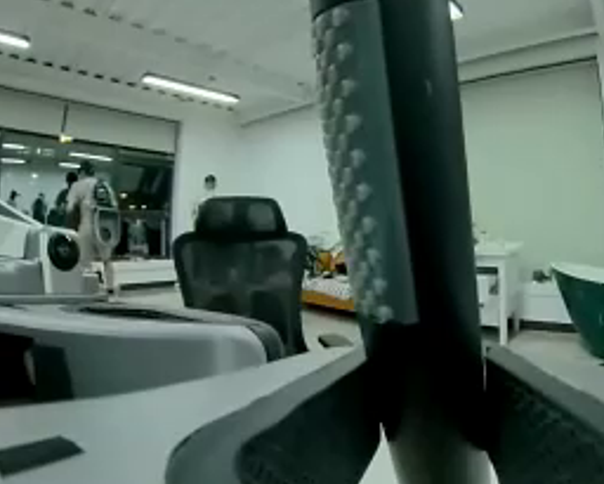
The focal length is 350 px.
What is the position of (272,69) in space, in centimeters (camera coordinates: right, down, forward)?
(-48.8, -222.2, 450.2)

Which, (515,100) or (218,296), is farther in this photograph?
(515,100)

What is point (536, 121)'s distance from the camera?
9.253 ft

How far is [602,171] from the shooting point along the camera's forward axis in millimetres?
2388

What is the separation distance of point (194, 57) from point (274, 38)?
3.615 ft

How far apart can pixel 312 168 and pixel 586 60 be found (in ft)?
12.51

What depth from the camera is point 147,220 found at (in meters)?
6.08

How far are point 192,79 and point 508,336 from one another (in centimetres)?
518.2

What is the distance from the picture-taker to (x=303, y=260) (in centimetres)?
157.4

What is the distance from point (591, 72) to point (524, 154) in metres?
1.08

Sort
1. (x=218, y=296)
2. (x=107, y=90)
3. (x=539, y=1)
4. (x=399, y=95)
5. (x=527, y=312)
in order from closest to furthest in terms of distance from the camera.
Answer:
1. (x=399, y=95)
2. (x=218, y=296)
3. (x=539, y=1)
4. (x=527, y=312)
5. (x=107, y=90)

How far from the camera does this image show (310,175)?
520.2 cm

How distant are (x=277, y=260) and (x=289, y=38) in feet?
10.01

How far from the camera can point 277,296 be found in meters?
1.53

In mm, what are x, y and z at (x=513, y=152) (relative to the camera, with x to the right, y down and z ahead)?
(2079, -869, 3048)

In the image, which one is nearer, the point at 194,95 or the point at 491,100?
the point at 491,100

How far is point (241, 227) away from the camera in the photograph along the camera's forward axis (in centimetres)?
155.9

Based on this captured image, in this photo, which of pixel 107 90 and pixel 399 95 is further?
pixel 107 90

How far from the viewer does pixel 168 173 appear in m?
6.08

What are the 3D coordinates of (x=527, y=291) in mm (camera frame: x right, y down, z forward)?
(2054, 550, 2919)

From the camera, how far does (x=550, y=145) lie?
8.988 ft

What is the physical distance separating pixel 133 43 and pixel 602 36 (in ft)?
15.97

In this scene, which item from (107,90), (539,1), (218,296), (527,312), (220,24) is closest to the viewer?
(218,296)
